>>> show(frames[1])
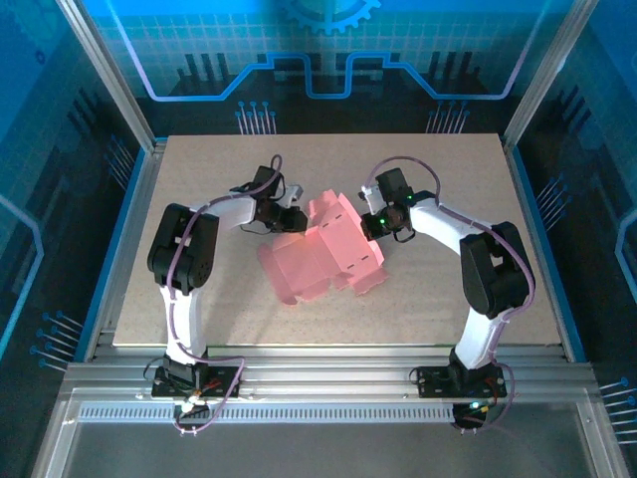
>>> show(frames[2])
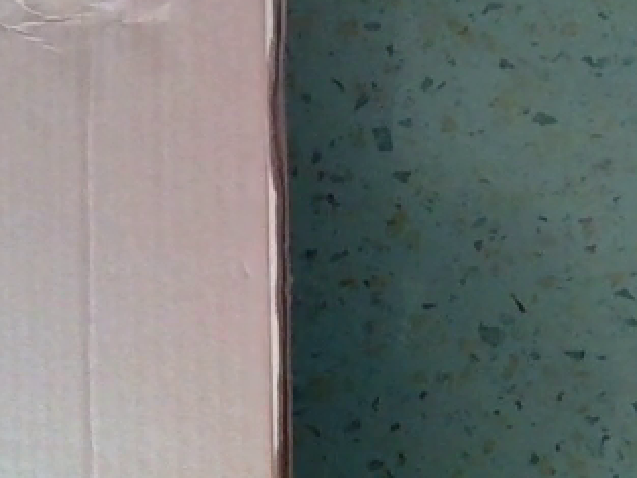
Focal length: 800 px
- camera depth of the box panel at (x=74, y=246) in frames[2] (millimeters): 151
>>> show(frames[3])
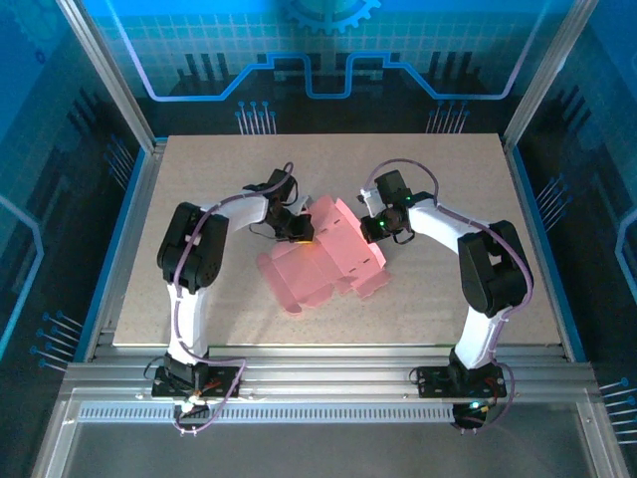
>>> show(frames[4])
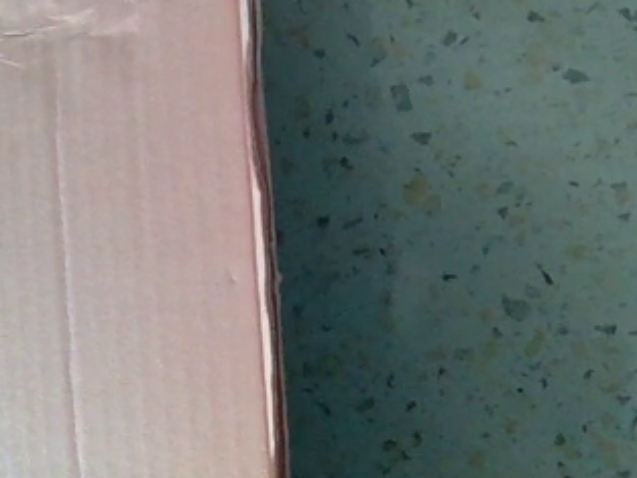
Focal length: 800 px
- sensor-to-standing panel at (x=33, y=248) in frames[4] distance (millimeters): 143
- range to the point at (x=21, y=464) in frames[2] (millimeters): 153
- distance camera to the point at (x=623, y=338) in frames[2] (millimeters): 140
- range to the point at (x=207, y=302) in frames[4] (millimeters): 134
